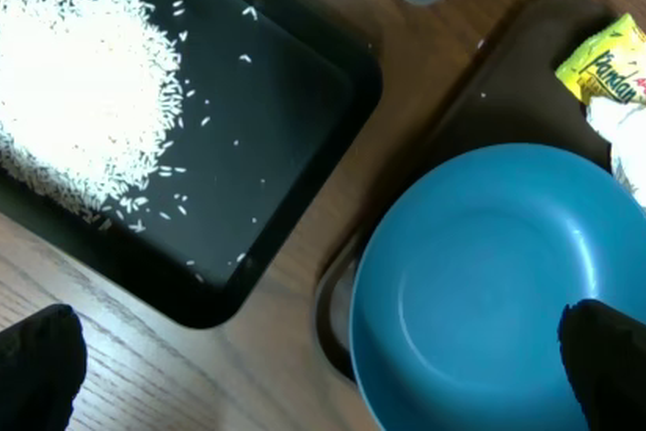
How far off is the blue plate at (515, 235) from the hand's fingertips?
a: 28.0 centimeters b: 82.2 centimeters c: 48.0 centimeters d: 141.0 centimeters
a: 28.0 centimeters
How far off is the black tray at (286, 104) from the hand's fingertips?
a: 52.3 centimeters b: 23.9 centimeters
b: 23.9 centimeters
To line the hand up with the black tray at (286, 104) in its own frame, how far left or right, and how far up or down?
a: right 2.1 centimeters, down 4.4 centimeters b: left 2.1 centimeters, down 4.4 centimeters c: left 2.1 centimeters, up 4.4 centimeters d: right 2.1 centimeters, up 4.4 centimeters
b: left 2.1 centimeters, down 4.4 centimeters
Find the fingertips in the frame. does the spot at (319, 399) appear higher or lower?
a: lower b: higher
a: lower
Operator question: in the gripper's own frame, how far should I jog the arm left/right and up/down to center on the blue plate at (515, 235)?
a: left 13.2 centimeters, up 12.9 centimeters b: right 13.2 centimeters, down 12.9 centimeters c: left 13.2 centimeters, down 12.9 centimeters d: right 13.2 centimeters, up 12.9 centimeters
b: right 13.2 centimeters, down 12.9 centimeters
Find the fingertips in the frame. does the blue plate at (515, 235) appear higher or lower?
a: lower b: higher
b: higher
